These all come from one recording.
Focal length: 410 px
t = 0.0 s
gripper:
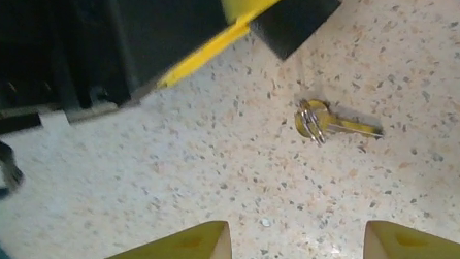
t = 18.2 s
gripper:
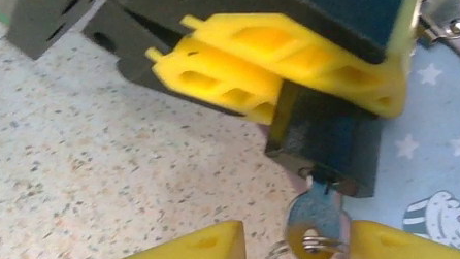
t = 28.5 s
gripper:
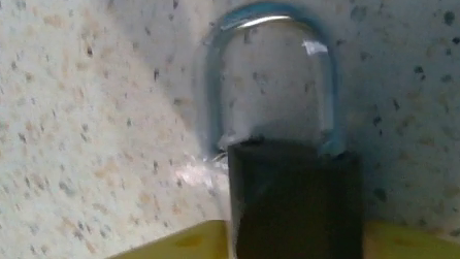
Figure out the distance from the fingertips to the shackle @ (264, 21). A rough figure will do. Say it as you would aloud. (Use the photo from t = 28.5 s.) Two inches.
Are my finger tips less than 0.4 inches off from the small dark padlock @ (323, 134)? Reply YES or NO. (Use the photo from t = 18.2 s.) NO.
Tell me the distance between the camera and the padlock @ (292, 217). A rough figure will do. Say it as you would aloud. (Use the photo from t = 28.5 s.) Three inches.
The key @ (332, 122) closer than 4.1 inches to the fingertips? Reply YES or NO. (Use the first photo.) YES.
